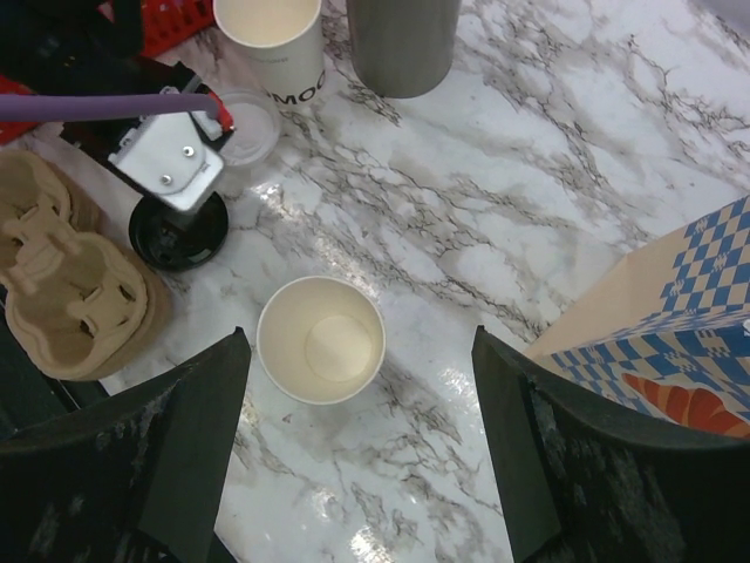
Sideways move to line up with the white lid, please. Report lengths in inches.
Answer: That's 4.7 inches left.
Please find the distance between the paper bag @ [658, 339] and the gripper's fingertips. Report lengths in inches.
Answer: About 5.2 inches.
Along the approach vector, what's the offset from the TCP to the white lid? Report lengths in inches.
Answer: 14.2 inches ahead.
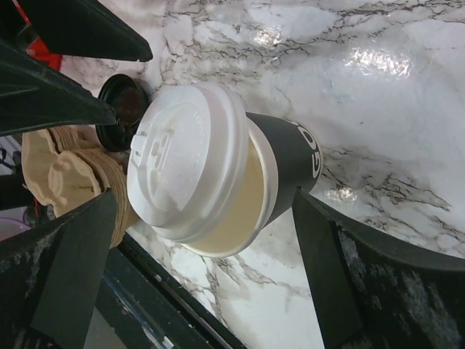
Please find the distance between the white lid and the gripper's fingertips. Report lengths in inches.
Answer: About 1.1 inches.
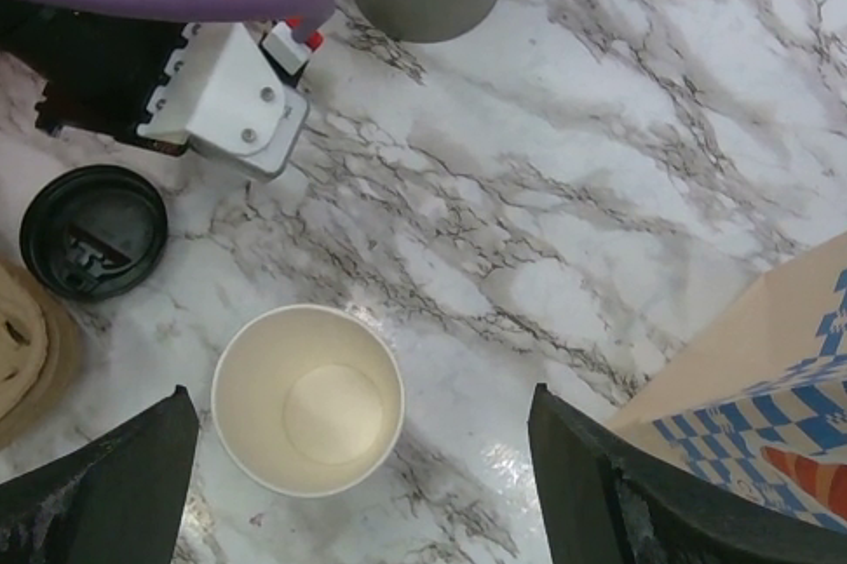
Please find the distance between the paper bag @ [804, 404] and the gripper's fingertips. Report lengths in inches.
Answer: About 5.4 inches.
